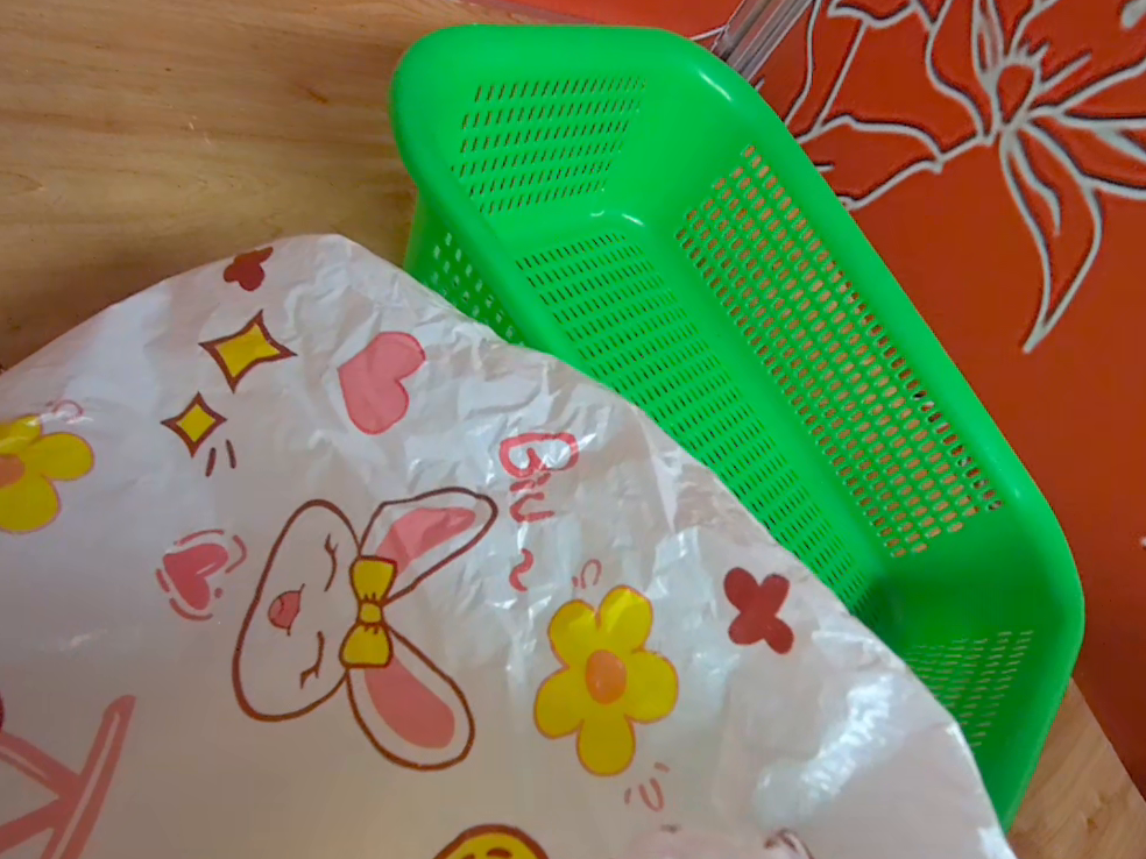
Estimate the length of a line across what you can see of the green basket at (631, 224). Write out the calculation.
Physical size ≈ 40.2 cm
Edge pixels: (427, 38), (1080, 643)
Size in pixels = √((1080 - 427)² + (643 - 38)²) = 890 px
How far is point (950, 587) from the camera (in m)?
0.465
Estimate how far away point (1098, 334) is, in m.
0.579
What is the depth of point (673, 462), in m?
0.239
